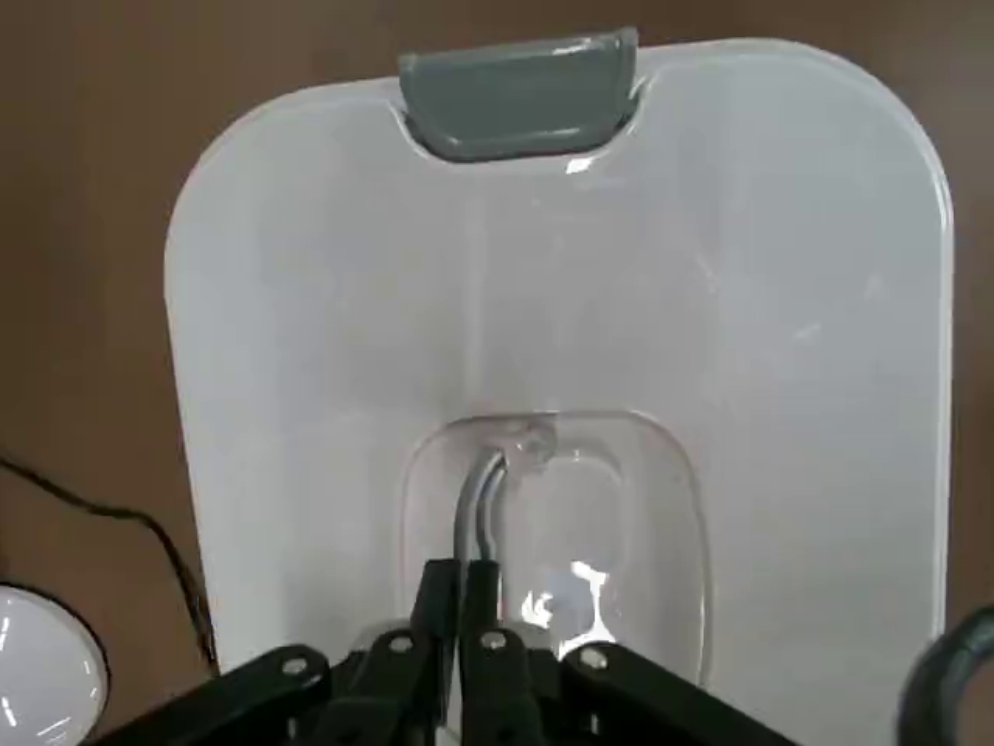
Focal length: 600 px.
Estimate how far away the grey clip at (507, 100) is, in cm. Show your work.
Physical size ≈ 5.7 cm
Opposite edges: (407, 113), (630, 86)
Size in pixels = sqrt((630 - 407)^2 + (113 - 86)^2) = 225 px
Depth = focal length * physical size / size in pixels = 600 * 5.7 / 225 = 15.2 cm
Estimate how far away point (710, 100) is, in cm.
15.1
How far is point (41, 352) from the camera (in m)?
0.360
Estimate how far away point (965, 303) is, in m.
0.407
